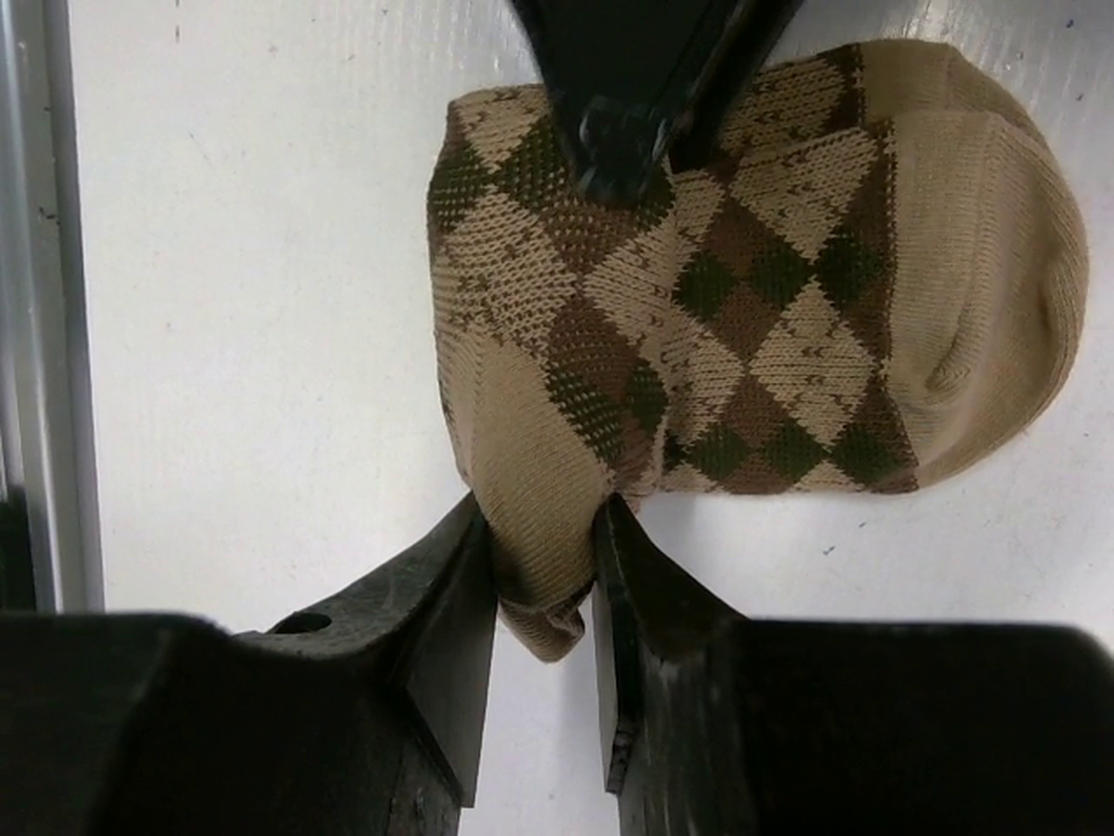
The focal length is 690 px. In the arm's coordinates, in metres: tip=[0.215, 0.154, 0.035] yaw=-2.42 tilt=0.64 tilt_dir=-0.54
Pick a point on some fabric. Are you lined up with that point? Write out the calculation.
Fabric: pixel (841, 305)
Where the gripper would land if lowered straight down: (546, 499)
Error right in the picture ≈ 0.058 m
Error up in the picture ≈ 0.043 m
Picture right, in the arm's axes = (cos(yaw), sin(yaw)) = (cos(-2.42), sin(-2.42)) = (-0.751, -0.661)
Picture up, in the arm's axes = (-sin(yaw), cos(yaw)) = (0.661, -0.751)
Move = error right · picture right + error up · picture up = 0.058 · (-0.751, -0.661) + 0.043 · (0.661, -0.751) = (-0.015, -0.071) m
Goal = tip + move = (0.215, 0.154) + (-0.015, -0.071) = (0.200, 0.083) m
Length of the move = √((-0.015)² + (-0.071)²) = 0.073 m
Lined up (within 0.02 m)? 0.073 ≥ 0.02, so no
